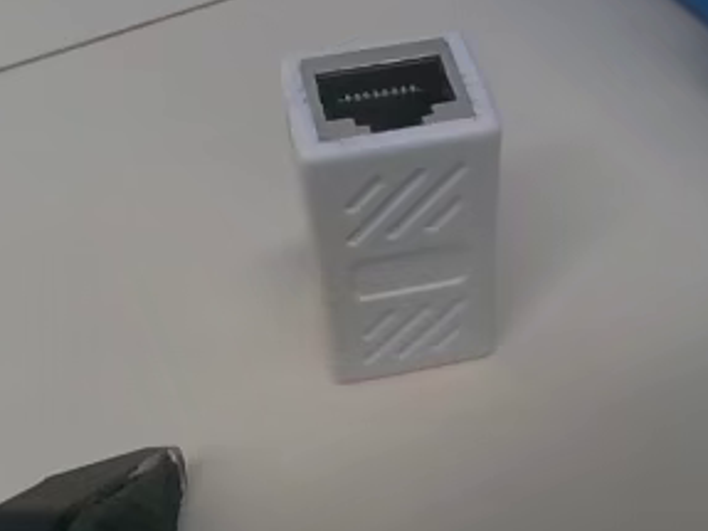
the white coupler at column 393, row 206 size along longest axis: 3.6 cm.
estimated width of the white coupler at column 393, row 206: 1.9 cm.
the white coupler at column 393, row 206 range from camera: 9.7 cm.
